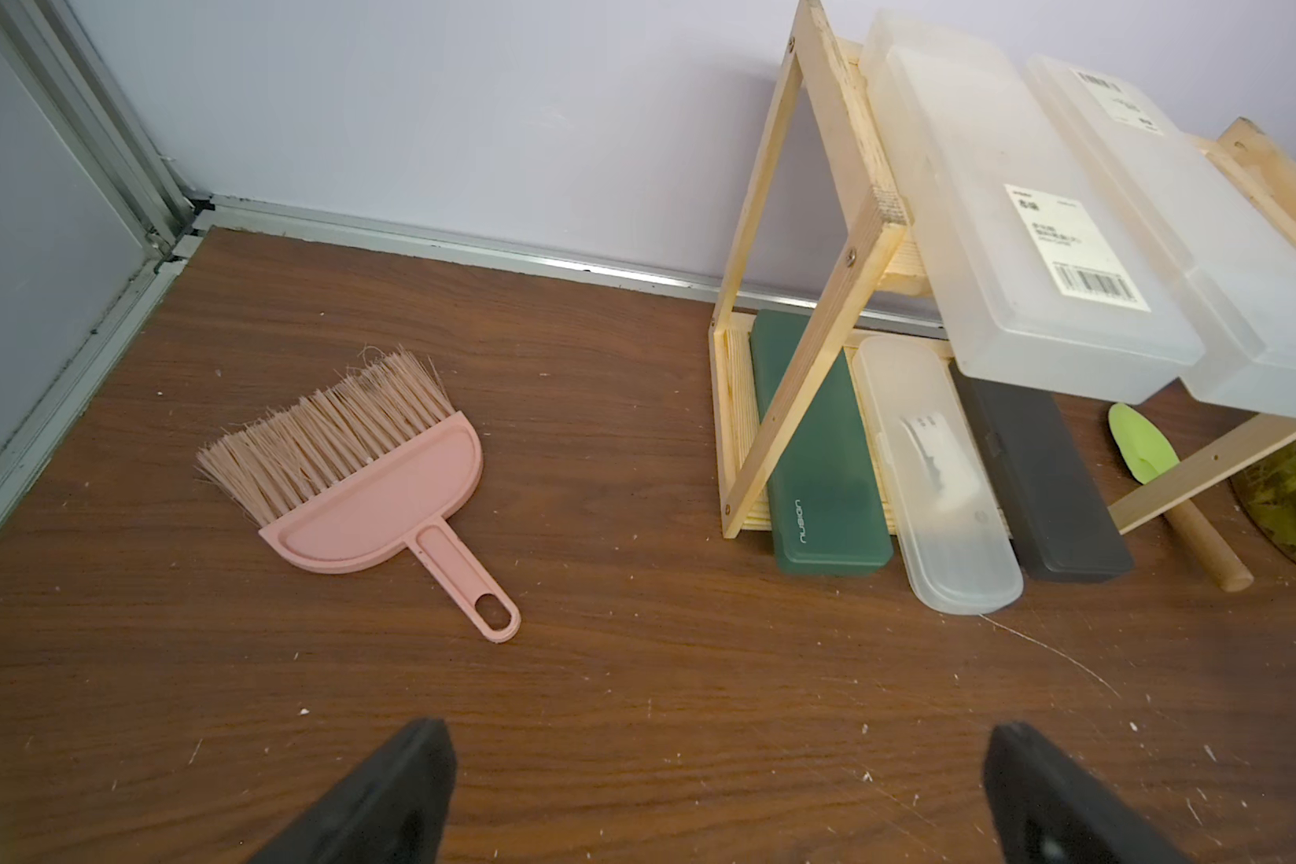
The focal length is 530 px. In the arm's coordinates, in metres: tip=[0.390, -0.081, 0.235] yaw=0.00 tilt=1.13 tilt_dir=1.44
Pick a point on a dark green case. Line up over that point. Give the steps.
Dark green case: pixel (823, 488)
Going straight down, the gripper lands at: (609, 808)
Error right in the picture: about 0.112 m
Error up in the picture: about 0.157 m
Picture right, in the arm's axes = (cos(yaw), sin(yaw)) = (cos(0.00), sin(0.00)) = (1.000, 0.000)
Picture up, in the arm's axes = (-sin(yaw), cos(yaw)) = (0.000, 1.000)
Move = error right * picture right + error up * picture up = 0.112 * (1.000, 0.000) + 0.157 * (0.000, 1.000) = (0.112, 0.157) m
New position = tip + move = (0.390, -0.081) + (0.112, 0.157) = (0.502, 0.076) m
Distance to move = sqrt(0.112^2 + 0.157^2) = 0.193 m
Lined up to begin with (within 0.02 m)? 0.193 >= 0.02, so no
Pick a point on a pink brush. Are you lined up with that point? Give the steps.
Pink brush: pixel (351, 472)
Going straight down, the gripper lands at: (609, 808)
Error right in the picture: about -0.176 m
Error up in the picture: about 0.157 m
Picture right, in the arm's axes = (cos(yaw), sin(yaw)) = (cos(0.00), sin(0.00)) = (1.000, 0.000)
Picture up, in the arm's axes = (-sin(yaw), cos(yaw)) = (0.000, 1.000)
Move = error right * picture right + error up * picture up = -0.176 * (1.000, 0.000) + 0.157 * (0.000, 1.000) = (-0.176, 0.157) m
New position = tip + move = (0.390, -0.081) + (-0.176, 0.157) = (0.214, 0.076) m
Distance to move = sqrt((-0.176)^2 + 0.157^2) = 0.236 m
Lined up (within 0.02 m)? 0.236 >= 0.02, so no
